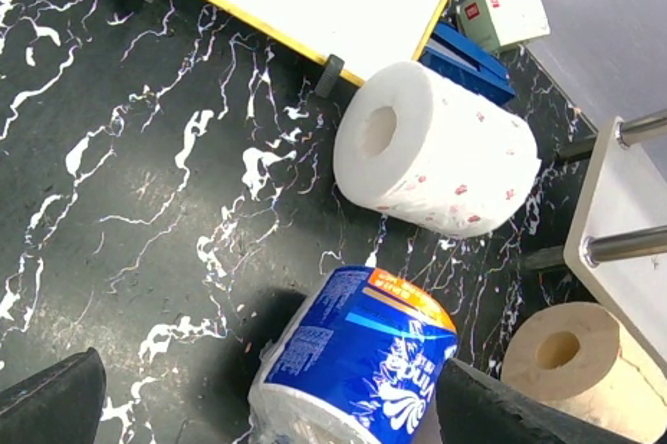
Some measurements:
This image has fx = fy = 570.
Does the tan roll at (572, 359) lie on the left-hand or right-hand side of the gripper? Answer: Right.
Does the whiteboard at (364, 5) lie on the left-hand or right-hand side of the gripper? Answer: Right.
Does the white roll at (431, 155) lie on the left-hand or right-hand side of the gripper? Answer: Right.
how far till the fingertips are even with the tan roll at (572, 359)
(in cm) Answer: 18.9 cm.
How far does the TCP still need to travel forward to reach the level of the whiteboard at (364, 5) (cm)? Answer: 35.6 cm.
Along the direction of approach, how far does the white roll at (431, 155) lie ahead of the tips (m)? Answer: 0.235 m.
